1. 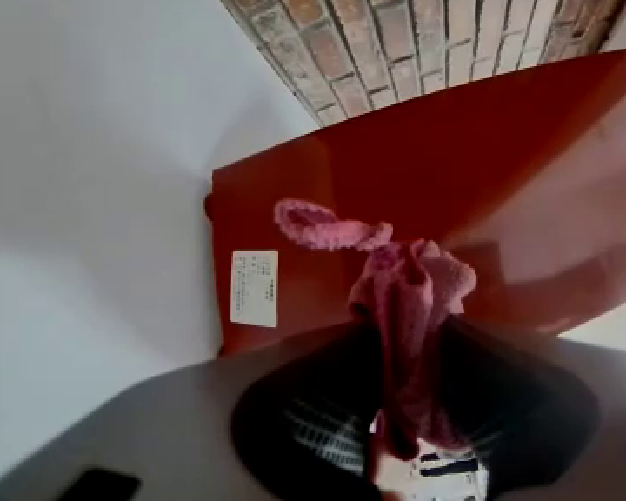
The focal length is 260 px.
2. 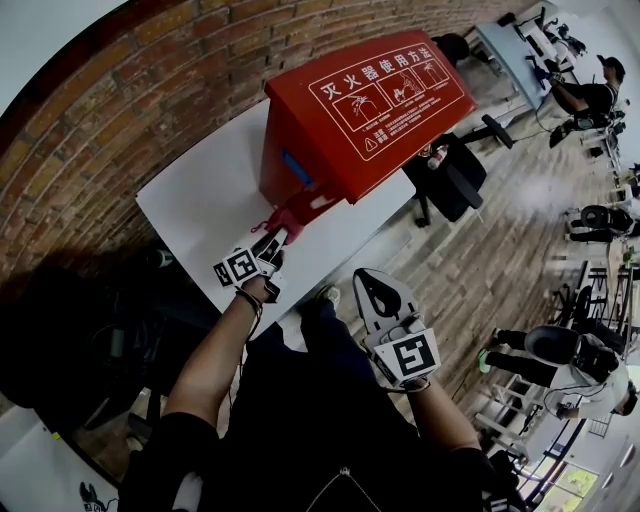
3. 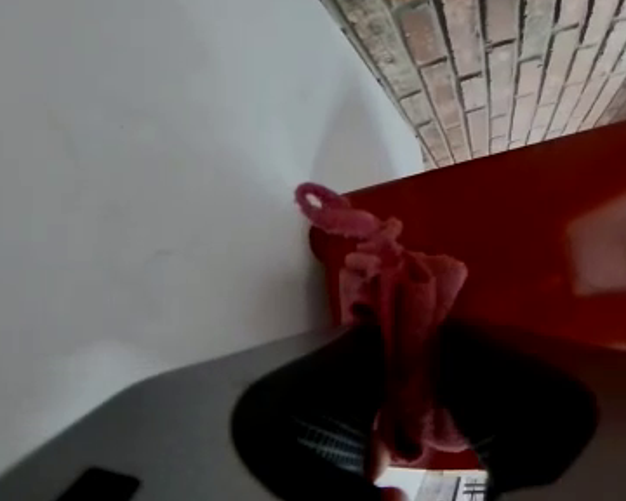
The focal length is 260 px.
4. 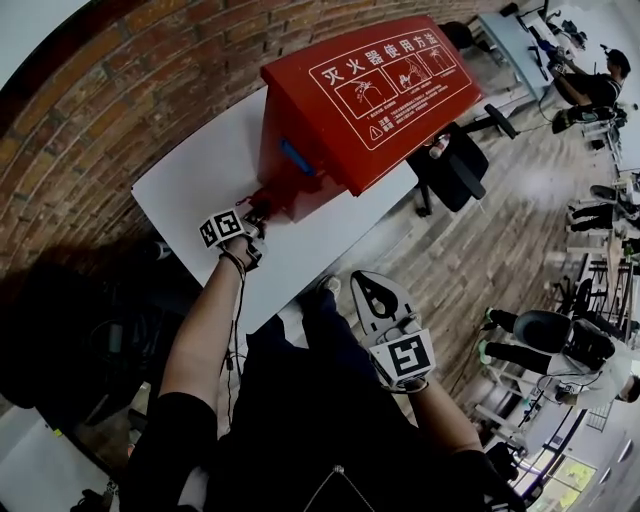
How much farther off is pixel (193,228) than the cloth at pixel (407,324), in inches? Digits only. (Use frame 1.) 5.4
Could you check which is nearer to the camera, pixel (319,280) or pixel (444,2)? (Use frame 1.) pixel (319,280)
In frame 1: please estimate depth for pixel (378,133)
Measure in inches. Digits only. 6.4
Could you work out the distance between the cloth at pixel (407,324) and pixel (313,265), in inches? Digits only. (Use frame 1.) 3.5
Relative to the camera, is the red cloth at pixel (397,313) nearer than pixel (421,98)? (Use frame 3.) Yep
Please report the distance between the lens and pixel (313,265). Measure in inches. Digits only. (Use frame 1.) 6.8
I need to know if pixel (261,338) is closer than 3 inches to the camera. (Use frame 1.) Nope
